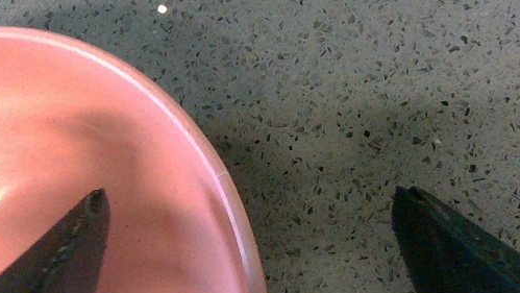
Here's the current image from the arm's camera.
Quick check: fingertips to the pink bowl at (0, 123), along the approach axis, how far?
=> 3.3 cm
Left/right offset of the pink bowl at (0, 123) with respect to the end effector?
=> Left by 7.1 cm
